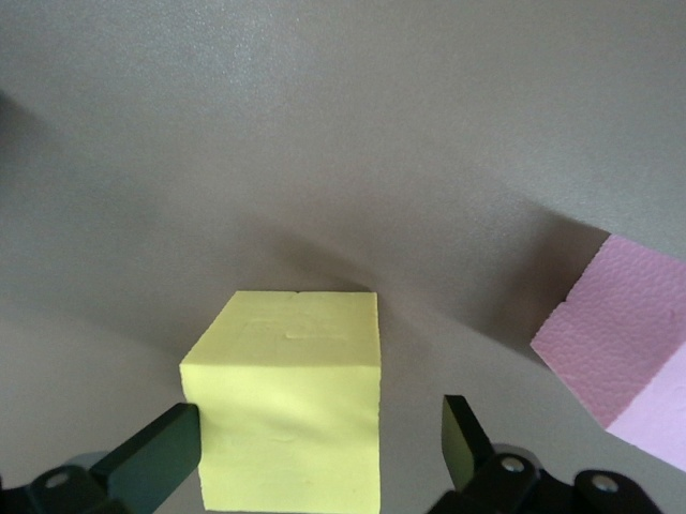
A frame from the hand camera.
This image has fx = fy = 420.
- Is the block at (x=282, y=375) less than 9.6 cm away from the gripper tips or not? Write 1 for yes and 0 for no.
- 1
